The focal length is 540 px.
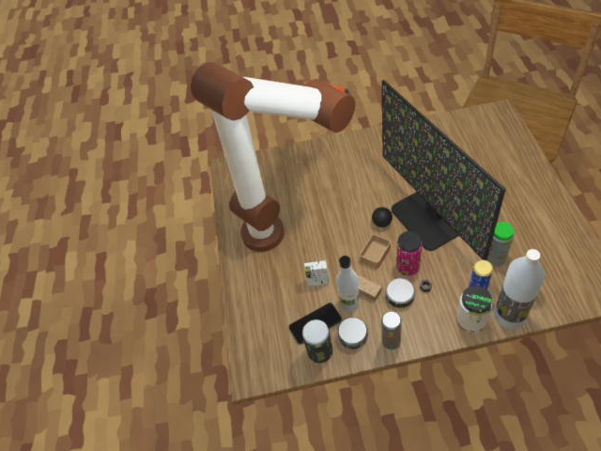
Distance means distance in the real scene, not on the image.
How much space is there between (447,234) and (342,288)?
429mm

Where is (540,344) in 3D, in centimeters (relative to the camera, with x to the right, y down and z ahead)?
(96.1, 47.7, 209.9)

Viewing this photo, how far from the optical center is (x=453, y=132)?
1947 mm

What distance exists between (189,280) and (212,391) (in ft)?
1.818

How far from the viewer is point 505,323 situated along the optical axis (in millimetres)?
1455

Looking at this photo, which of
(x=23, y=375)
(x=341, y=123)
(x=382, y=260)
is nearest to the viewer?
(x=341, y=123)

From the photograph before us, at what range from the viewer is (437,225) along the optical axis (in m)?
1.697

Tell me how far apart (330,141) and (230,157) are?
642 mm

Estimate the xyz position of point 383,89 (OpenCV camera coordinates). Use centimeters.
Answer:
(24.7, -40.3, 158.4)

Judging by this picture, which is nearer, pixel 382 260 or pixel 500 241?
pixel 500 241

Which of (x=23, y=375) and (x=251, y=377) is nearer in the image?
(x=251, y=377)

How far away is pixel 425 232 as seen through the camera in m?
1.688

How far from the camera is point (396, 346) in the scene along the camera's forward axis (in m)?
1.466

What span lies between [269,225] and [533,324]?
2.703 ft

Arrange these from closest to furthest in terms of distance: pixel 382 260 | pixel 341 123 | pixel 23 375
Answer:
pixel 341 123 < pixel 382 260 < pixel 23 375

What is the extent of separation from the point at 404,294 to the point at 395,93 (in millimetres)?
579

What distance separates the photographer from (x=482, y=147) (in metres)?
1.888

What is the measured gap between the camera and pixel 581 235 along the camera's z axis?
5.302 feet

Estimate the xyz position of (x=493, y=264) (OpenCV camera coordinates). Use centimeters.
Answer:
(58.0, 11.7, 158.2)

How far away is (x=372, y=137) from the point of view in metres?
1.986

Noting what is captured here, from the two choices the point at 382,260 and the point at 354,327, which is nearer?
the point at 354,327

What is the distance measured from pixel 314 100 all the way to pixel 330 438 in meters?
1.281

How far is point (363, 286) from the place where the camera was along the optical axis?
1581mm
